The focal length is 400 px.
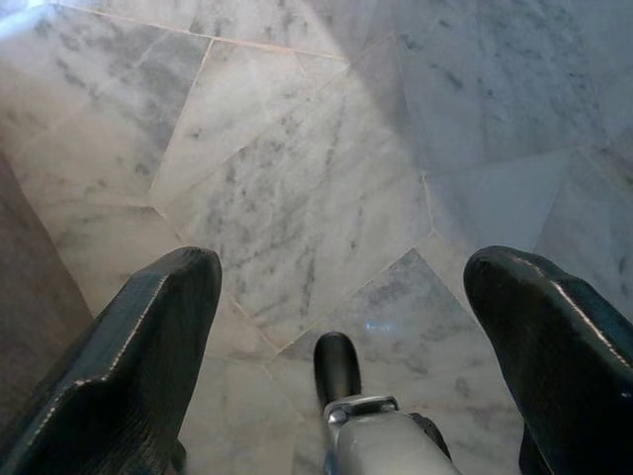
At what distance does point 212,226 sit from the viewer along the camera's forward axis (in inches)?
27.02

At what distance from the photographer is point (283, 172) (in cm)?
68.9

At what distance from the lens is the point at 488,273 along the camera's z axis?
96 millimetres

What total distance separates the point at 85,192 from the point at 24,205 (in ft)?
0.359

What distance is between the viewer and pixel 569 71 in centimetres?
69.4

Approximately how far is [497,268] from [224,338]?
63.0 centimetres

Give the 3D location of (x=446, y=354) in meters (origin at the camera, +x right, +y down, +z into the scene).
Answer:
(0.207, 0.187, 0.654)

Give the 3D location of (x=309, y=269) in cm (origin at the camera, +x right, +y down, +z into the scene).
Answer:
(-1.6, 5.0, 67.4)

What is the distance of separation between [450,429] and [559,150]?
49.7 cm

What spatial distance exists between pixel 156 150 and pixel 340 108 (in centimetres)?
32.9

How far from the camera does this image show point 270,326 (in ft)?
2.190

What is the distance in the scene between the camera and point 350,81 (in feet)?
2.300

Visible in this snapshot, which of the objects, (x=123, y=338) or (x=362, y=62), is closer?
(x=123, y=338)

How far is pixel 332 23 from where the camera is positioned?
0.713 metres

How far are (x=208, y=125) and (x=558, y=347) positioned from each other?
0.710 metres

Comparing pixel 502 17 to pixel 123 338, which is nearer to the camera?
pixel 123 338

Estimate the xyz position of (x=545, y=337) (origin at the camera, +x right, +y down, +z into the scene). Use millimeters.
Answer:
(40, 17, 71)

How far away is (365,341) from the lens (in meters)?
0.660

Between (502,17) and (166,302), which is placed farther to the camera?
(502,17)

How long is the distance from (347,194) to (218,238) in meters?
0.231

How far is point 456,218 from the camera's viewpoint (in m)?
0.673
